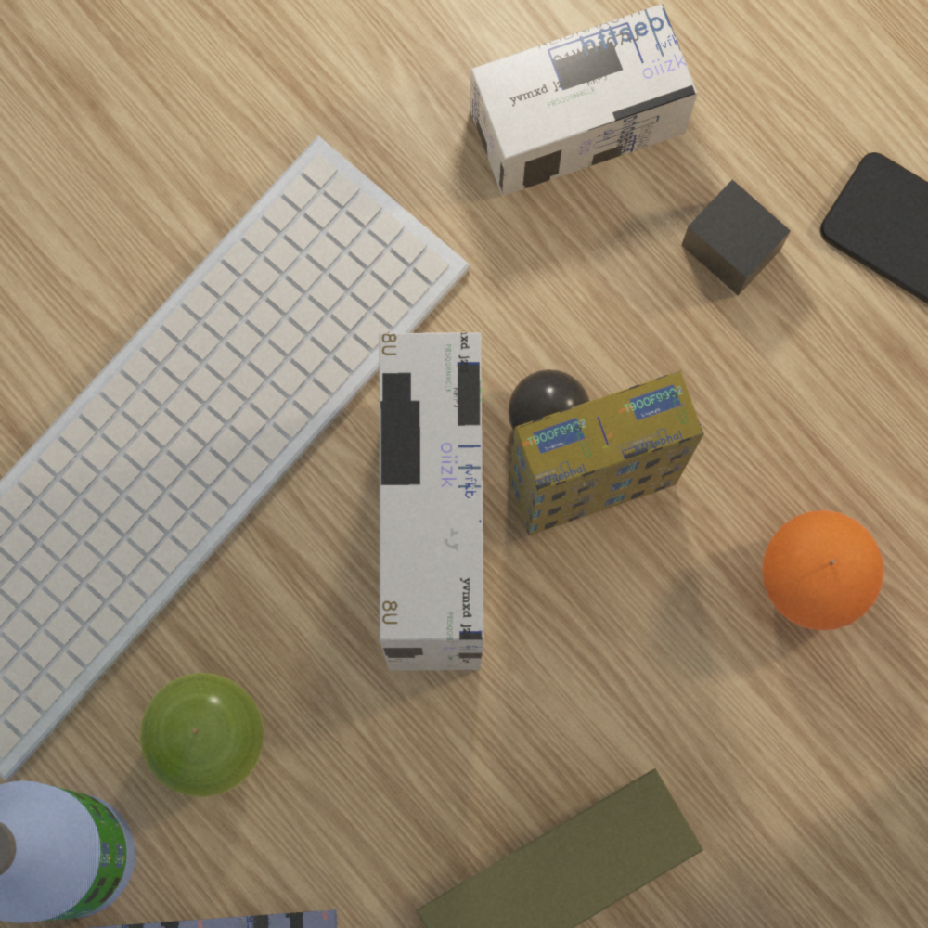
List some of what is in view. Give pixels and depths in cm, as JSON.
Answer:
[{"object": "block", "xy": [735, 237], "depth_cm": 152.4}, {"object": "keyboard", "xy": [198, 427], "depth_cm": 153.3}]

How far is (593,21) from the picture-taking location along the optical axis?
5.239 ft

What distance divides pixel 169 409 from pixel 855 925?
532 millimetres

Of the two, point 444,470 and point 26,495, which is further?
point 26,495

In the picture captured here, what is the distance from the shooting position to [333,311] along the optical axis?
1546mm

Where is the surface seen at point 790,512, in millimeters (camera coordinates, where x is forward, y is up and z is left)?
(1542, -31, -206)

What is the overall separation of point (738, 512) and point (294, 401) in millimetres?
289

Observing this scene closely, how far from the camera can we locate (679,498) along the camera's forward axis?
1544mm

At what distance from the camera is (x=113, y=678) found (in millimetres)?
1523

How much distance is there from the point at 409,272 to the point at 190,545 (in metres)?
0.221

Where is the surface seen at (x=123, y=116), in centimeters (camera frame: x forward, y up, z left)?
(158.5, 22.6, 22.1)

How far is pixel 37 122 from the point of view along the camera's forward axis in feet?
5.197

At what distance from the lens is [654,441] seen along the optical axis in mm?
1368

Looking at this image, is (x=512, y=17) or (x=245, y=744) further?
(x=512, y=17)

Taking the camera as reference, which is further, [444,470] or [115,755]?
[115,755]

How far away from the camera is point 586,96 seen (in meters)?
1.501

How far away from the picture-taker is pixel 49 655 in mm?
1508

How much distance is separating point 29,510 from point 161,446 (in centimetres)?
9.1
